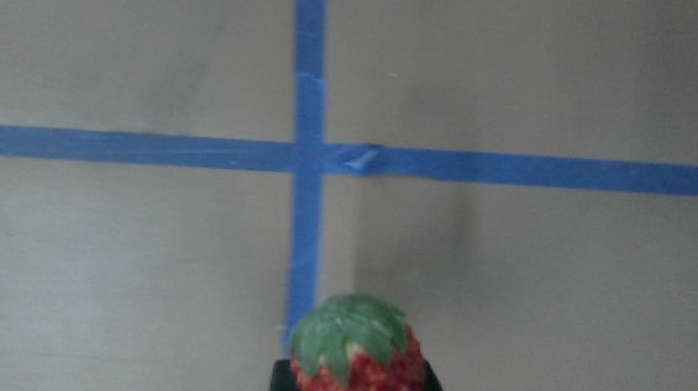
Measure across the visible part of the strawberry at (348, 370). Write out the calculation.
Physical size ≈ 3.2 cm
Opposite edges: (297, 385), (419, 351)
Size in the image = √((419 - 297)² + (385 - 351)²) = 127 px
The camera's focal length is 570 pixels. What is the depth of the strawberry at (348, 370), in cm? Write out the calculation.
Distance = focal length · physical size / size in the image = 570 · 3.2 / 127 = 14.4 cm
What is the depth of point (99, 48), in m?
0.185
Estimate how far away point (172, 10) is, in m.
0.183
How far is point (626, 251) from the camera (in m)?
0.190
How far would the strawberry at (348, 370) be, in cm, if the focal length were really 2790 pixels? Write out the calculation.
Distance = focal length · physical size / size in the image = 2790 · 3.2 / 127 = 70.3 cm
